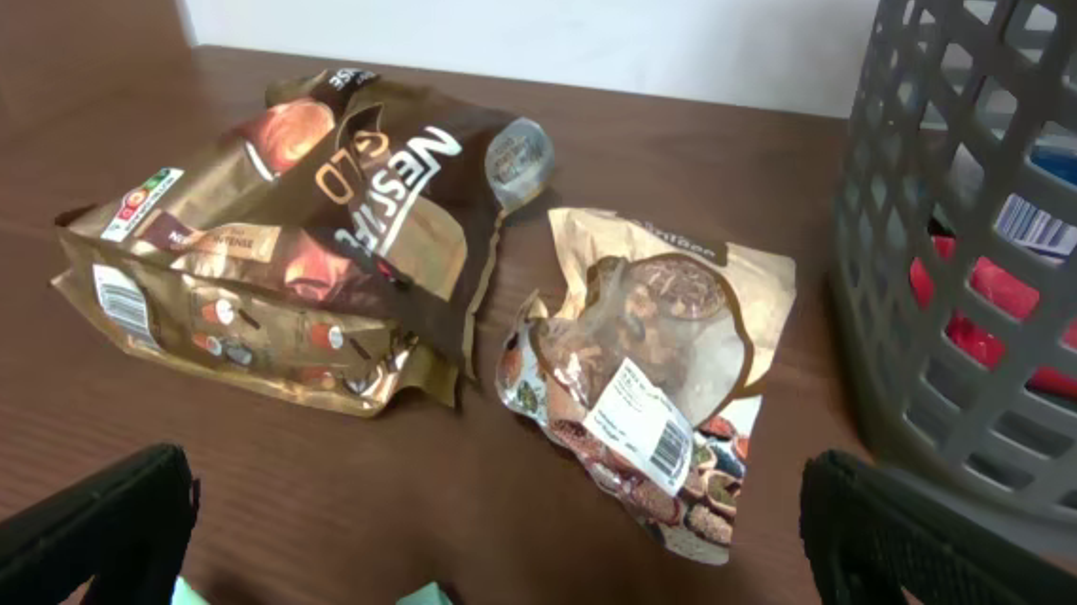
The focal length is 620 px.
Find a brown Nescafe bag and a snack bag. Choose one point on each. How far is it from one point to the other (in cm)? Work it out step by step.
Brown Nescafe bag: at (264, 267), depth ≈ 27.1 cm
Snack bag: at (631, 371), depth ≈ 27.7 cm
Gap across the image ≈ 17.0 cm
Depth gap = 27.7 - 27.1 = 0.6 cm
Total distance = sqrt(gap across the image^2 + depth gap^2) = sqrt(17.0^2 + 0.6^2) = 17.0 cm
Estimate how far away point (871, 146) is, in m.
0.305
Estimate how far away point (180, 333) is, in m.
0.298
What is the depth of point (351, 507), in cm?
26.1
